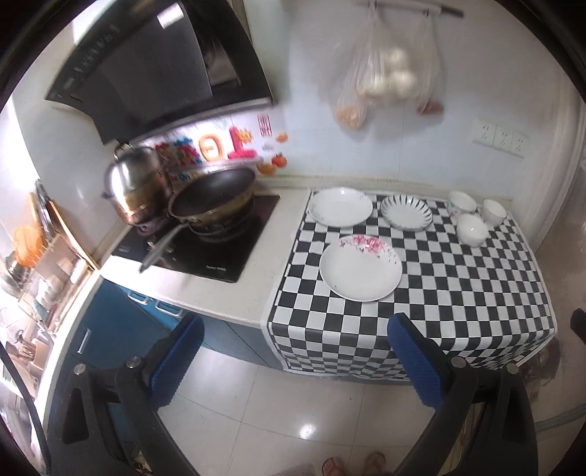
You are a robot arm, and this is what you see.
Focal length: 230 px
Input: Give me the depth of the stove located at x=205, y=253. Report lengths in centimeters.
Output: 67.5 cm
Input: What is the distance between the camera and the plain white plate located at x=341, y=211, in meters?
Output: 0.731 m
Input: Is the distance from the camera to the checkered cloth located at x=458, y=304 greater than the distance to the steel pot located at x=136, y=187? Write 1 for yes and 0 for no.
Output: 0
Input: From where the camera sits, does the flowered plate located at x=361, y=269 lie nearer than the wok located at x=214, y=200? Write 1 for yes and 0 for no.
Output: 1
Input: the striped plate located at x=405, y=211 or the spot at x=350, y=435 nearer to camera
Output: the striped plate located at x=405, y=211
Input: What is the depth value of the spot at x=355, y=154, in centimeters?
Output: 71.4 cm
